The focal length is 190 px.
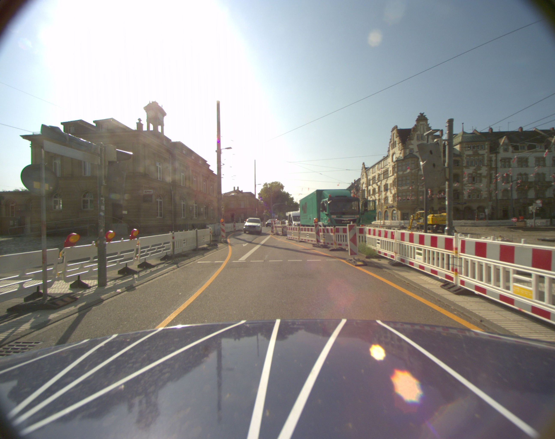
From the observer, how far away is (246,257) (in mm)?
8853

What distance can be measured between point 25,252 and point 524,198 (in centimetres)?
7480

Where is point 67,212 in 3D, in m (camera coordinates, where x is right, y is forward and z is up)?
(-21.85, 20.21, 0.95)

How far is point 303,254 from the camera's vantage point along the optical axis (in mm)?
9280

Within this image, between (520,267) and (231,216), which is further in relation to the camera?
(231,216)

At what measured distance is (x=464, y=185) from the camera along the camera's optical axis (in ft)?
138

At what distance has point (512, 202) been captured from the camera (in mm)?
43309

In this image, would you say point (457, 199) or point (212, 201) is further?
point (457, 199)

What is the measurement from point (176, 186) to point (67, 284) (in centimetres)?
2247

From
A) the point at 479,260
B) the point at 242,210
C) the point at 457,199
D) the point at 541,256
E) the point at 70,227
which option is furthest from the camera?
the point at 242,210

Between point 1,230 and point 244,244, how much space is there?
29166mm

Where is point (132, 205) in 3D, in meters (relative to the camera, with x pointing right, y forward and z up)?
(-14.67, 19.50, 1.65)

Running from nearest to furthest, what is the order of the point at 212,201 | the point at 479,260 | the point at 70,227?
the point at 479,260, the point at 70,227, the point at 212,201

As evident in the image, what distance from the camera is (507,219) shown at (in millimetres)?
35067

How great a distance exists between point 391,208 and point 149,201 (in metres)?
52.7

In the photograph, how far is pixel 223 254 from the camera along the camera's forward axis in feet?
31.9

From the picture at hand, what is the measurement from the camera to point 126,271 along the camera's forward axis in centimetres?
592

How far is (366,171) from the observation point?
67.9 meters

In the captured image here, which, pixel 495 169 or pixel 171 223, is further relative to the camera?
pixel 495 169

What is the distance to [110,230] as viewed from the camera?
1804cm

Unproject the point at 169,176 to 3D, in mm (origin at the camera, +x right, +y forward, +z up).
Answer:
(-13715, 24455, 5704)

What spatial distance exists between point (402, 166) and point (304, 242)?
1759 inches

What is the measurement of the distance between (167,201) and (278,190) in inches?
2114
